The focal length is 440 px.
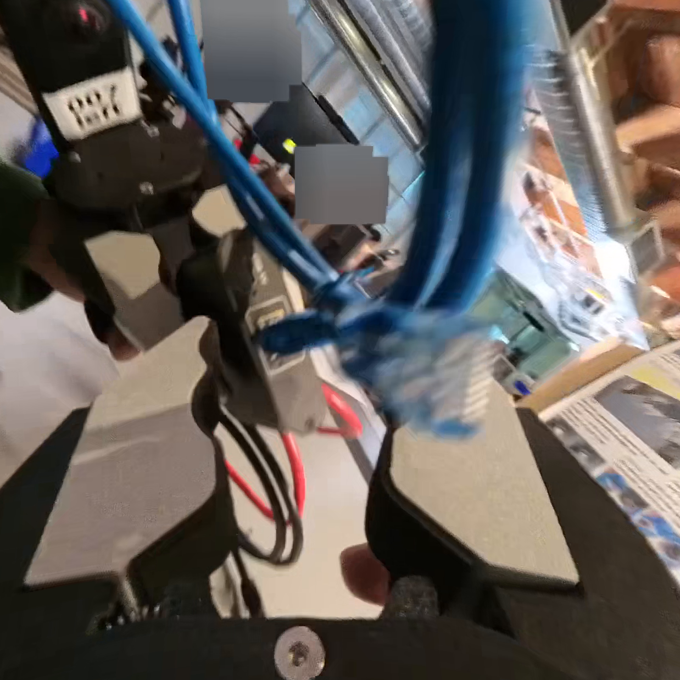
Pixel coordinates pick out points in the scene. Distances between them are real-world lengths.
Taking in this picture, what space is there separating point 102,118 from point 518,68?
0.707ft

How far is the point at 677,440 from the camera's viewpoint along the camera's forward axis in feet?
1.76

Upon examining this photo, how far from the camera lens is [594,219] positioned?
4.24m

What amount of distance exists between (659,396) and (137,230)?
62.7cm

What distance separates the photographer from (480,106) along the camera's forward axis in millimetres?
60

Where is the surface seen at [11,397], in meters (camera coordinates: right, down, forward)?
(-0.199, 0.035, 0.251)

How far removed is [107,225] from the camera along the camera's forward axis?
0.633 ft

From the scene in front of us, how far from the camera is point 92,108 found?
0.20 m

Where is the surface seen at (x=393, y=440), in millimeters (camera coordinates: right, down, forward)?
(10, 19, 85)

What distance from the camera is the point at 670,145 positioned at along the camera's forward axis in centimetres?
363.2

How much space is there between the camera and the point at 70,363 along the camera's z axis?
1.015ft

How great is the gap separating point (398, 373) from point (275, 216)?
0.08 metres

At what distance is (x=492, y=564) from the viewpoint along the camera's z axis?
0.210 feet

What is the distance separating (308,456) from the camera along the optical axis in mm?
497

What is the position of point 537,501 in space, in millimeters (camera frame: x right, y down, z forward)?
(32, 26, 74)
